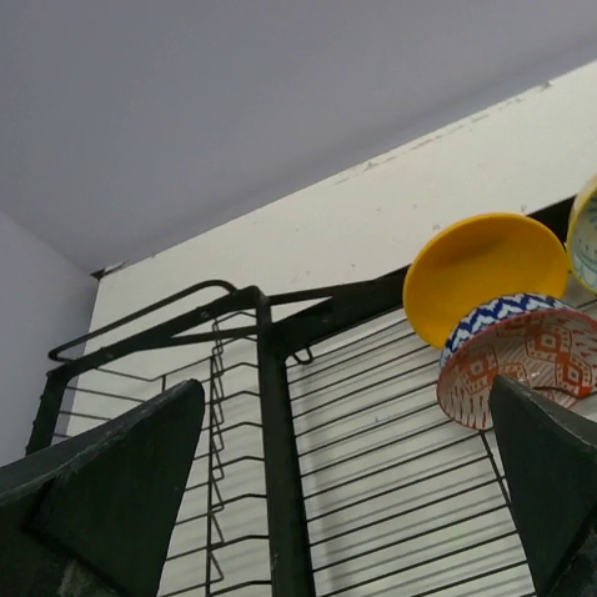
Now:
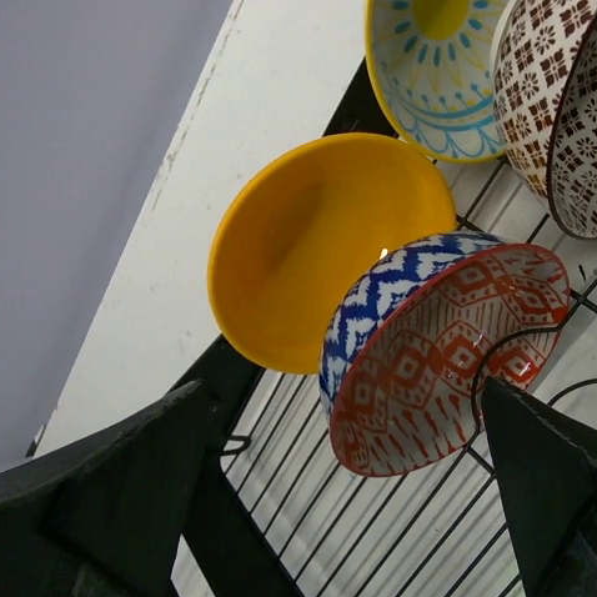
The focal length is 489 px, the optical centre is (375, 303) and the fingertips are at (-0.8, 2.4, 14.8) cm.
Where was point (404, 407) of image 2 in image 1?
[462, 386]
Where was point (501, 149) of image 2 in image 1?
out of view
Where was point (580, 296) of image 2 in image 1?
out of view
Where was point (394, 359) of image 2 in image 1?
[474, 357]
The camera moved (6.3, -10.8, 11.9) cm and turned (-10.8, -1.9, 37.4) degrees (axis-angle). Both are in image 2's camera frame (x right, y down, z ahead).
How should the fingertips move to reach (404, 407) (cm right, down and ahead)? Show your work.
Same point in image 1: (462, 386)
Lens distortion: small
Without the rotation = (462, 386) rotated by (10.8, 1.9, -37.4) degrees = (481, 225)
Shift in y = 225 - 407 = -182 px
Pixels from centre = 225 - 303 = -78 px
Depth = (focal length * move down - pixels from centre * move ahead) / shift = (489 * (-10.8) - (-78) * 11.9) / (-182) = (-5281.2 - (-928.2)) / (-182) = -4353 / (-182) = 23.9 cm
Right of the camera = (x - centre x) * depth / focal length = (404 - 375) * 23.9 / 489 = 1.4 cm
Down from the camera = (y - centre y) * depth / focal length = (407 - 303) * 23.9 / 489 = 5.1 cm
From the fingertips = (right, down, depth) - fingertips = (1.4, 5.1, 23.9) - (-0.8, 2.4, 14.8) = (2.2, 2.7, 9.1) cm
If I closed now, would that point be between the fingertips? no
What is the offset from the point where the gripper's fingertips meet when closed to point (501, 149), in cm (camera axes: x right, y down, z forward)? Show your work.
Same point in image 1: out of view, so can't triangulate
Estimated depth: about 23.2 cm
Right of the camera = (x - centre x) * depth / focal length = (501 - 375) * 23.2 / 489 = 6.0 cm
Down from the camera = (y - centre y) * depth / focal length = (149 - 303) * 23.2 / 489 = -7.3 cm
From the fingertips = (right, down, depth) - fingertips = (6.0, -7.3, 23.2) - (-0.8, 2.4, 14.8) = (6.8, -9.7, 8.4) cm
If I closed now, would that point be between the fingertips? no
